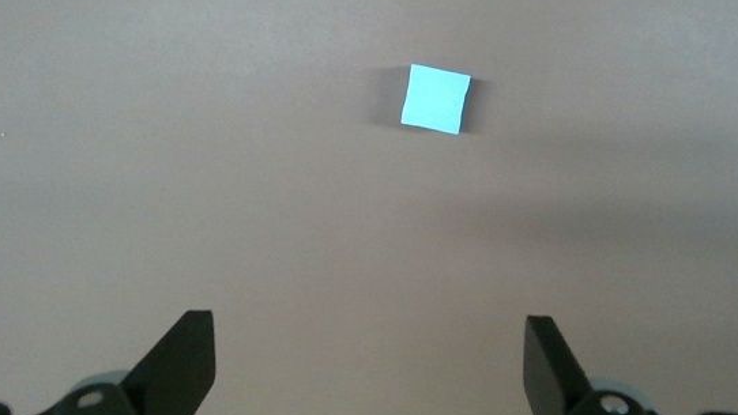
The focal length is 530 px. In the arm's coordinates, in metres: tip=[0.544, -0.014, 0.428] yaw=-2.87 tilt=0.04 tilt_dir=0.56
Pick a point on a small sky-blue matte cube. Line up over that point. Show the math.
Small sky-blue matte cube: at (436, 100)
Spot straight below the gripper: (410, 162)
Offset right in the image ≈ 0.029 m
Offset up in the image ≈ 0.071 m
Image right, in the arm's axes = (cos(yaw), sin(yaw)) = (cos(-2.87), sin(-2.87)) = (-0.963, -0.268)
Image up, in the arm's axes = (-sin(yaw), cos(yaw)) = (0.268, -0.963)
Move = offset right × image right + offset up × image up = 0.029 × (-0.963, -0.268) + 0.071 × (0.268, -0.963) = (-0.009, -0.076) m
New position = tip + move = (0.544, -0.014) + (-0.009, -0.076) = (0.535, -0.090) m
Length of the move = √((-0.009)² + (-0.076)²) = 0.077 m
Lined up before moving (within 0.02 m)? 0.077 ≥ 0.02, so no
